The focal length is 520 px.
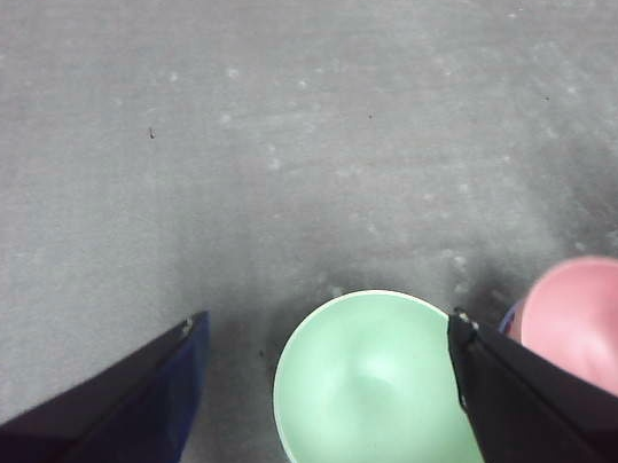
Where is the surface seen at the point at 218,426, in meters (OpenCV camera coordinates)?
(-0.068, 0.147, 0.400)

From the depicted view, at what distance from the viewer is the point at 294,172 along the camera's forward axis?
540mm

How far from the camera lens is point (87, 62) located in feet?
1.99

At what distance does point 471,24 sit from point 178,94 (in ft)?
1.34

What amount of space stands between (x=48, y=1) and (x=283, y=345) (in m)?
0.54

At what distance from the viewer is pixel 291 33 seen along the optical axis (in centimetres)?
66.4

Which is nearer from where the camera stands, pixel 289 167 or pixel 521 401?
pixel 521 401

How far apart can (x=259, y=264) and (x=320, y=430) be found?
161 mm

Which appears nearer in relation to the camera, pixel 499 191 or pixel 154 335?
pixel 154 335

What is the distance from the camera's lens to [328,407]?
39.6 centimetres

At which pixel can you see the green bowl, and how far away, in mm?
(372,394), 409 mm

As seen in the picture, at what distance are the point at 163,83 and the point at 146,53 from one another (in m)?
0.06

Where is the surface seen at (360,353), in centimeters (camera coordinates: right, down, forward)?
(4.1, 9.7, 41.5)

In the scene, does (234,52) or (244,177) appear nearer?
(244,177)

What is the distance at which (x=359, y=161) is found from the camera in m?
0.56

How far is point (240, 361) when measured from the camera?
0.43 meters

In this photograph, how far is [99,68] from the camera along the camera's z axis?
0.60m

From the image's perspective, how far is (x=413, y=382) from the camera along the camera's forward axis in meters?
0.40
